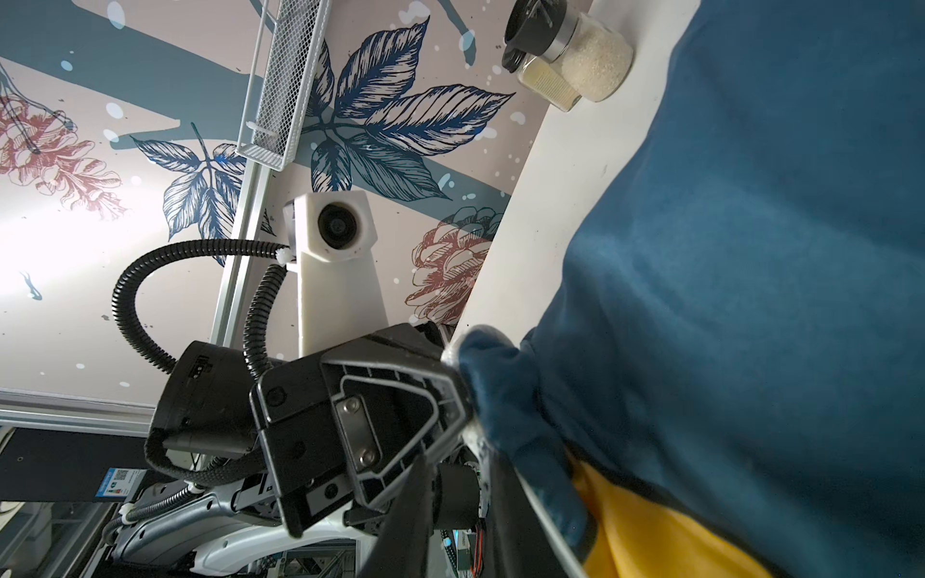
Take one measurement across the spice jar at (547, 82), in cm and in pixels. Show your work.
True span ≈ 11.0 cm
Edge pixels: (503, 52), (576, 102)
Span in the image = √((576 − 503)² + (102 − 52)²) = 88 px
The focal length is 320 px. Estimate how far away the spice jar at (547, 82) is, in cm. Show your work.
Distance = focal length × true span / span in the image = 320 × 11.0 / 88 = 40.0 cm
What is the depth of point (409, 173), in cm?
55.3
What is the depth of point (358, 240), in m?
0.150
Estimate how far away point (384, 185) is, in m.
0.549
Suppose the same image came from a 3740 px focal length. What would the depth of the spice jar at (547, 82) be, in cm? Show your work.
Distance = focal length × true span / span in the image = 3740 × 11.0 / 88 = 467.5 cm
